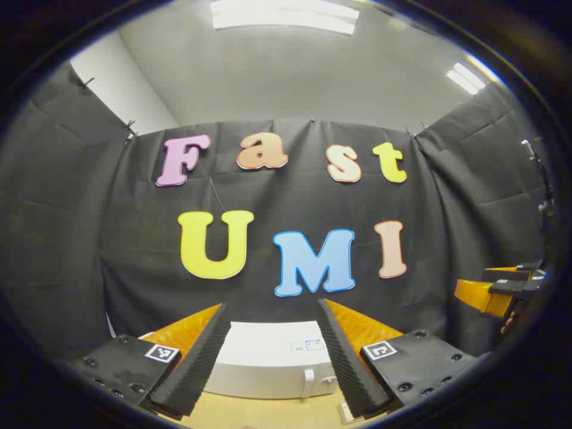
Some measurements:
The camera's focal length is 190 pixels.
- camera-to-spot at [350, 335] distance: 8.5 cm
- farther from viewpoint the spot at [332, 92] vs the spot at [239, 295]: the spot at [332, 92]
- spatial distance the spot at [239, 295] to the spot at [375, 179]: 92.1 cm
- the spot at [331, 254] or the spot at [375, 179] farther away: the spot at [375, 179]
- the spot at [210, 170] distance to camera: 86.9 cm
